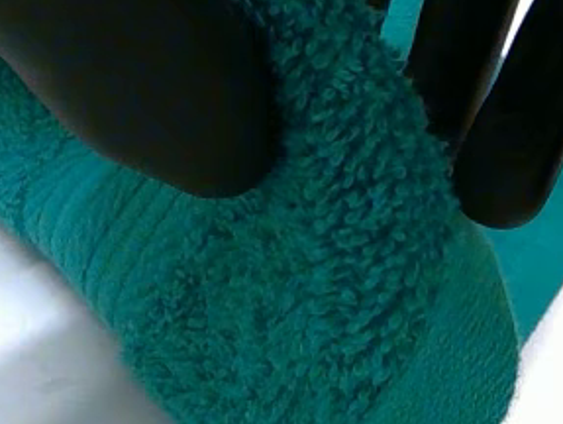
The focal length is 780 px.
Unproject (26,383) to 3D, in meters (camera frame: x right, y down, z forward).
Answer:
(-0.050, 0.034, 0.161)

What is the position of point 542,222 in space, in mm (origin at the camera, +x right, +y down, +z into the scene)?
(101, 4, 289)

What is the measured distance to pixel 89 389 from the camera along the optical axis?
0.544ft

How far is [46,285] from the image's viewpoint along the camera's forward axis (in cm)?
18.0

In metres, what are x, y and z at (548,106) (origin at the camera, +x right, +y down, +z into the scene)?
(0.042, -0.017, 0.119)

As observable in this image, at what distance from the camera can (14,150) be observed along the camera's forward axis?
17.1cm

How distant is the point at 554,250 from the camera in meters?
0.278

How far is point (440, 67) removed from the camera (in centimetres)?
13.6

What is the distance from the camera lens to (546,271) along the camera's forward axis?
0.877 feet

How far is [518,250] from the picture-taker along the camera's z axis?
270mm

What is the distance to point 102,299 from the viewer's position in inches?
6.17

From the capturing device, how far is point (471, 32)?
0.436 ft
